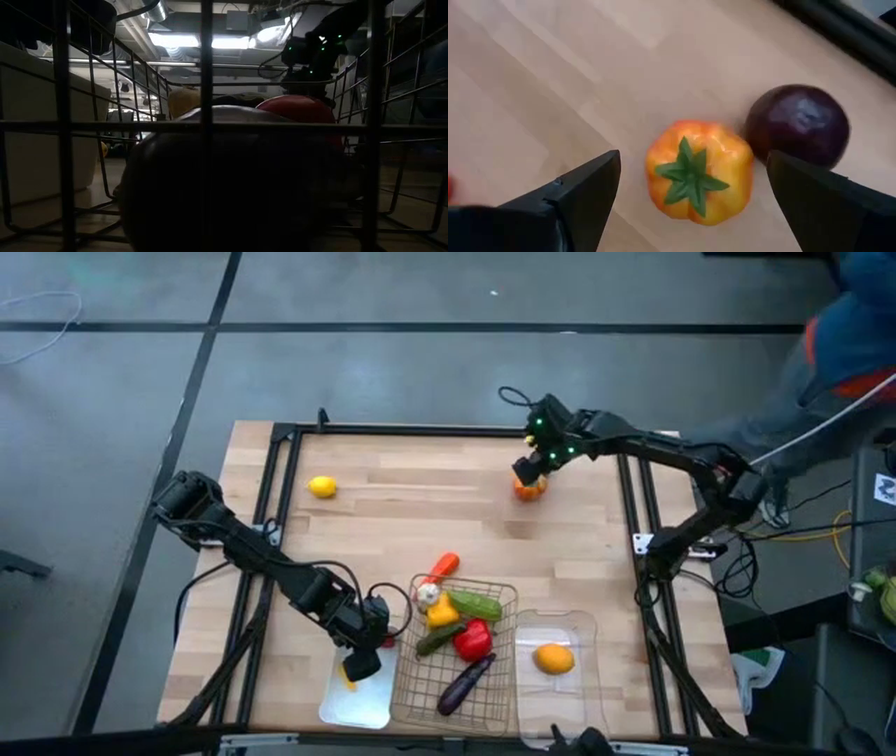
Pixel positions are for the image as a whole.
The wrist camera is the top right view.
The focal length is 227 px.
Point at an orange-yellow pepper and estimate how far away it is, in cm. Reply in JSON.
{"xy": [698, 171], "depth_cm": 14.5}
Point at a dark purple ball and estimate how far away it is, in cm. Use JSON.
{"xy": [798, 124], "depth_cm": 14.6}
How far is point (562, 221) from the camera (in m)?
0.06
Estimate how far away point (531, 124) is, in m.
0.23
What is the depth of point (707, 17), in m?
0.21
